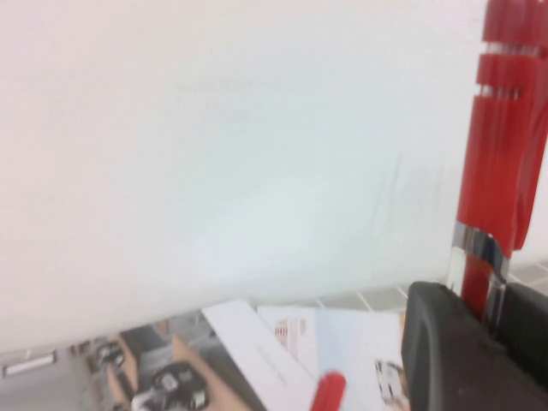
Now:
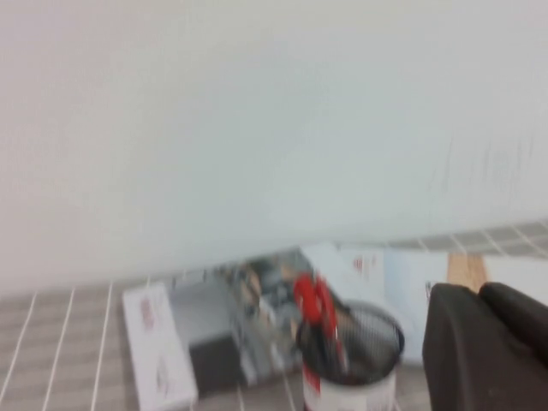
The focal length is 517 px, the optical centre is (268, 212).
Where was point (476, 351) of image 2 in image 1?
on the gripper
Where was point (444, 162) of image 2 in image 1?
[390, 193]
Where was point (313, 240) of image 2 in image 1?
[221, 298]
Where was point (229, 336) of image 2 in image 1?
out of view
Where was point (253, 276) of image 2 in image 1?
[127, 359]
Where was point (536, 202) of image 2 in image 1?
hidden
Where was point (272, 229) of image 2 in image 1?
[162, 284]
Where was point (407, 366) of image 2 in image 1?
out of view
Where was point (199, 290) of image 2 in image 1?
[42, 384]
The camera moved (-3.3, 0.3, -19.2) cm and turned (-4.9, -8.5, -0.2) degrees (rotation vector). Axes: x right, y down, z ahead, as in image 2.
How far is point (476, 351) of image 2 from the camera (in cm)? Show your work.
Match in image 1: it moves with the camera, so can't triangulate
Depth by eye ≈ 8.8 cm
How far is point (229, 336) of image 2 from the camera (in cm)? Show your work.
Match in image 1: out of view, so can't triangulate
Depth by eye ≈ 56.9 cm
